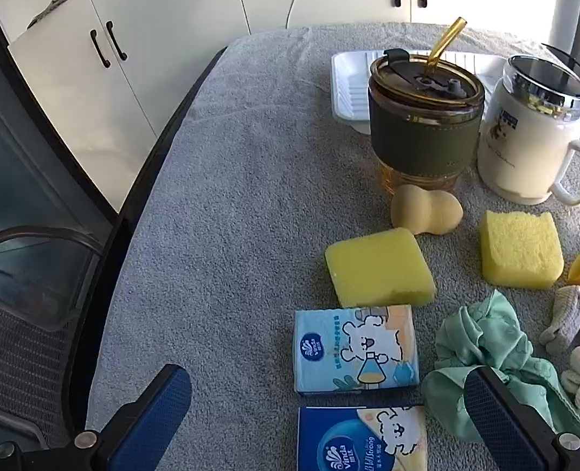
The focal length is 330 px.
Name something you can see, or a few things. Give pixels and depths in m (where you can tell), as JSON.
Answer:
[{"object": "tissue pack", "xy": [361, 450], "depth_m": 0.149}, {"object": "tray", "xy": [348, 91]}]

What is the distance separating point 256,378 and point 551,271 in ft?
0.738

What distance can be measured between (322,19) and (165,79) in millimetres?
446

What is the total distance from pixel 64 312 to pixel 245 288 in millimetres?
1248

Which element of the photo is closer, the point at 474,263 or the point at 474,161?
the point at 474,263

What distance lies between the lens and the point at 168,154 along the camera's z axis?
0.404 metres

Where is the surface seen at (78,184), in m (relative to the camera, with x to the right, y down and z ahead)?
(-0.845, -0.225, 1.136)

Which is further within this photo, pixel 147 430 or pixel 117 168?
pixel 117 168

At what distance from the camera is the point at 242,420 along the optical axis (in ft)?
0.640

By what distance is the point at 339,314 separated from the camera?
0.660 ft

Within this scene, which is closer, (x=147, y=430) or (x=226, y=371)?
(x=147, y=430)

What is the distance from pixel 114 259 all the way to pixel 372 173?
0.899ft

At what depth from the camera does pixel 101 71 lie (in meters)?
0.775

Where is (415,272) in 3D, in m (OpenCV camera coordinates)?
(0.082, 0.023, 0.208)

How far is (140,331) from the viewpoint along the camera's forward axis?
25.3 cm

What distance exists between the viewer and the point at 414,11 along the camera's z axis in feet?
2.006

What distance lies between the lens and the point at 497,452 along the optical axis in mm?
67

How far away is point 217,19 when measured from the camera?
2.222 feet
